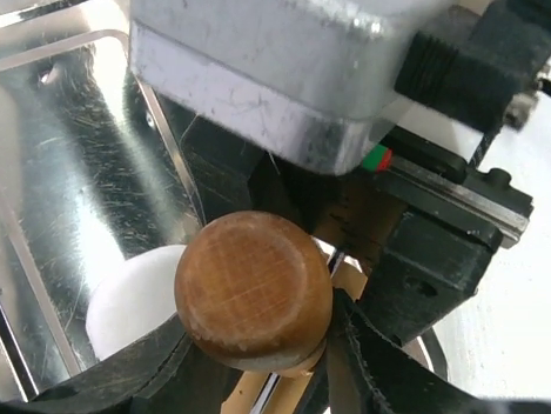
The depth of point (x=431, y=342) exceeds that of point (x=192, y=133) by 142 mm.
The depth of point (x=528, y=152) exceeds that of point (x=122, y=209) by 53 mm.
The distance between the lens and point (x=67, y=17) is 273 mm.
